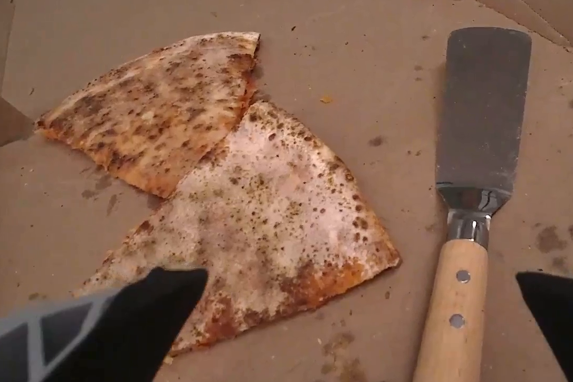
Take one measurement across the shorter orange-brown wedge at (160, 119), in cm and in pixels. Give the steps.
Actual size ~ 14.2 cm
Edge pixels: (95, 162), (256, 57)
Apparent size = sqrt((256 - 95)**2 + (162 - 57)**2) = 192 px
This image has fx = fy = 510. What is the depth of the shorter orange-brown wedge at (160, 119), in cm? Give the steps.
Depth = focal length * actual size / apparent size = 510 * 14.2 / 192 = 37.7 cm
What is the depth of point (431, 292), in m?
0.237
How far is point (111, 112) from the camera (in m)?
0.360
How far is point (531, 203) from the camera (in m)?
0.266
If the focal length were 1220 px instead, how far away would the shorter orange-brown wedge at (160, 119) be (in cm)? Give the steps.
Depth = focal length * actual size / apparent size = 1220 * 14.2 / 192 = 90.2 cm
